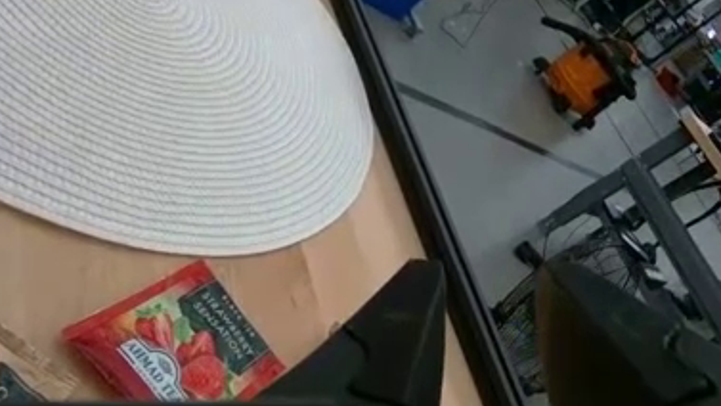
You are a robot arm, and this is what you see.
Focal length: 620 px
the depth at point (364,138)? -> About 0.459 metres from the camera.
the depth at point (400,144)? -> About 0.469 metres from the camera.
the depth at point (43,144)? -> About 0.278 metres from the camera.
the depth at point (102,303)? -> About 0.260 metres from the camera.
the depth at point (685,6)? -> About 4.341 metres from the camera.
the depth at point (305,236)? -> About 0.358 metres from the camera.
